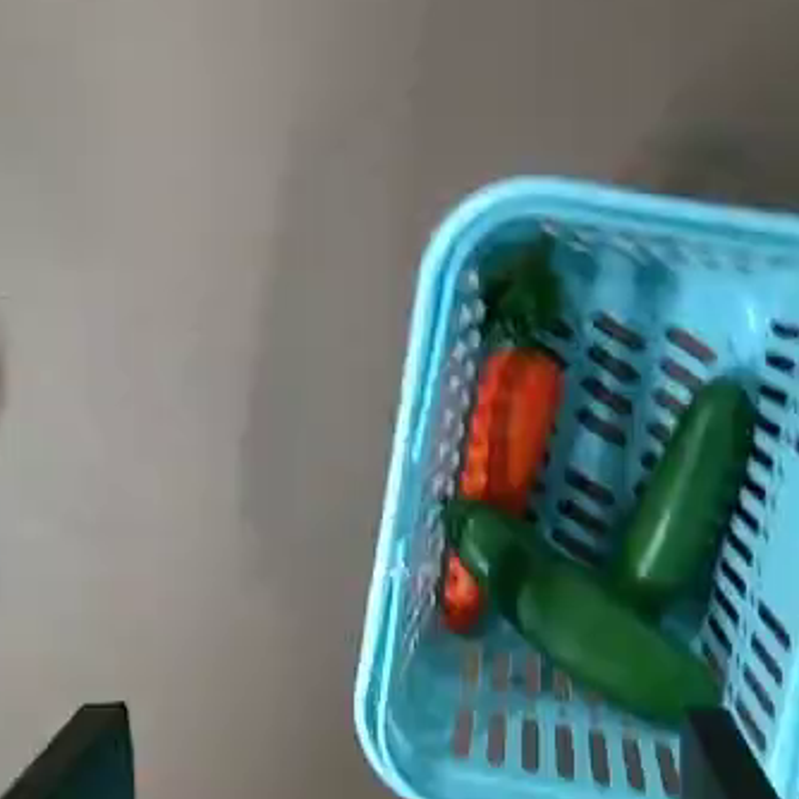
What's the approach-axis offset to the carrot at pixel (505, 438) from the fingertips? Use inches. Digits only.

13.4

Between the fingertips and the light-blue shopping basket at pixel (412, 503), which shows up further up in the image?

The light-blue shopping basket at pixel (412, 503)

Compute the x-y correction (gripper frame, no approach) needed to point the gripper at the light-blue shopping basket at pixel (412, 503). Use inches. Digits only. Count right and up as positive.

(-0.5, -0.9)

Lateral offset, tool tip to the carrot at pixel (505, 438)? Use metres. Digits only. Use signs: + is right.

0.031

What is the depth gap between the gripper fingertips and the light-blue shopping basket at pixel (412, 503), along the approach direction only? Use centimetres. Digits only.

24.3

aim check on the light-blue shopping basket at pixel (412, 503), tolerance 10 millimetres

Nope

